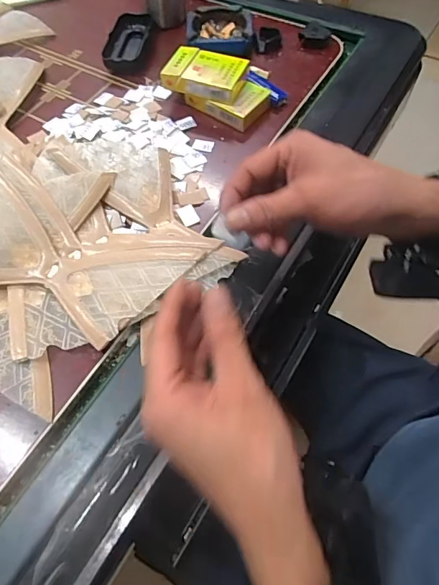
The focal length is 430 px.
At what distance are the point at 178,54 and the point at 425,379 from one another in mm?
499

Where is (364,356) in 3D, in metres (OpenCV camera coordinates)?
(0.190, 0.082, 0.608)

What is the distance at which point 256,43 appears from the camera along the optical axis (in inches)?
22.47

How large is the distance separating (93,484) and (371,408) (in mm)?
358

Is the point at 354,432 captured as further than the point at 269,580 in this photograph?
Yes

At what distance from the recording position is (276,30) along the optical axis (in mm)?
573

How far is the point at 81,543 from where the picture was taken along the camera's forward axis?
32.0 cm

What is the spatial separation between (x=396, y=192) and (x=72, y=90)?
43.5cm

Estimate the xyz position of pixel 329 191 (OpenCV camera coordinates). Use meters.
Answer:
(0.073, -0.069, 0.293)

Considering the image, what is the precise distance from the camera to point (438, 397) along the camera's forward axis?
545 millimetres

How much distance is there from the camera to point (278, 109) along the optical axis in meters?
0.512

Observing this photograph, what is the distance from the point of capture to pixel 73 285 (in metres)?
0.382

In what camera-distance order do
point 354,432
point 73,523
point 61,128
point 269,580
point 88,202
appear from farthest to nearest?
point 354,432 → point 61,128 → point 88,202 → point 73,523 → point 269,580

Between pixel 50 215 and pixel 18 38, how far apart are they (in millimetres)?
358

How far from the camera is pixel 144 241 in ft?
1.337

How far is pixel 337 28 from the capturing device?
0.579 meters

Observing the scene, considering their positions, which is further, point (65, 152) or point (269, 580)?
point (65, 152)

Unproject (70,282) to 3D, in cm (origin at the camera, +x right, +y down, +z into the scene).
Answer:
(-13.4, -0.9, 38.3)

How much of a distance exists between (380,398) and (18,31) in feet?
2.284

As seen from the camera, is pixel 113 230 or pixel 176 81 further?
pixel 176 81

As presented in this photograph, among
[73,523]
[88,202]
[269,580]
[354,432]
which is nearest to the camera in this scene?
[269,580]

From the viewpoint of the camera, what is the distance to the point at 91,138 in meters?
0.464

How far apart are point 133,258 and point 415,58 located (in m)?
0.464
